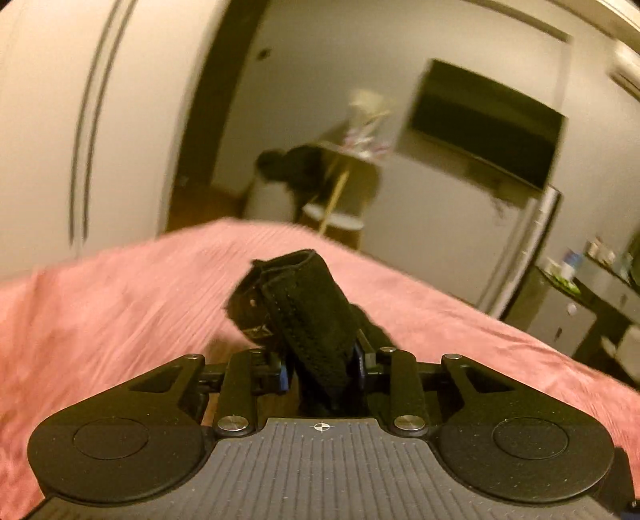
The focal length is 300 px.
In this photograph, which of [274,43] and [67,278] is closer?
[67,278]

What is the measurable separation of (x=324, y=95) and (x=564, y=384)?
1924 millimetres

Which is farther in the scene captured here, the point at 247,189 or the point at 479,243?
the point at 247,189

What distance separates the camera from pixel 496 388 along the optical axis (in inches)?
2.89

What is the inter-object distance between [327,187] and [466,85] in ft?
3.427

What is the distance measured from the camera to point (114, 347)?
0.797 ft

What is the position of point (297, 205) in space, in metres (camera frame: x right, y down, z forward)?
(-0.130, -0.369, 1.689)

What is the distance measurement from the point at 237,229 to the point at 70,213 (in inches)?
29.99

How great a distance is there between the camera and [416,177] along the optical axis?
169.2 cm

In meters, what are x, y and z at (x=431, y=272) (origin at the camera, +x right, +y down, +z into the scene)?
(0.691, 0.008, 1.803)

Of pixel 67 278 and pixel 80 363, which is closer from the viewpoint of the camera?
pixel 80 363

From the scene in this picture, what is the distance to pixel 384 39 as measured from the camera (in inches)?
57.15

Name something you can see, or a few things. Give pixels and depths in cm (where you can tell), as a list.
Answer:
- pants [303, 308]
- white wardrobe door [80, 119]
- bedspread [119, 312]: 28.8 cm

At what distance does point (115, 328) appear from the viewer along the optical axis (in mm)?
265

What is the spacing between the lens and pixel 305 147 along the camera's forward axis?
1699 mm

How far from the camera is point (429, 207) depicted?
67.37 inches

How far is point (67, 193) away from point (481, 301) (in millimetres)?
2167

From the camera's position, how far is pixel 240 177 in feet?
6.880
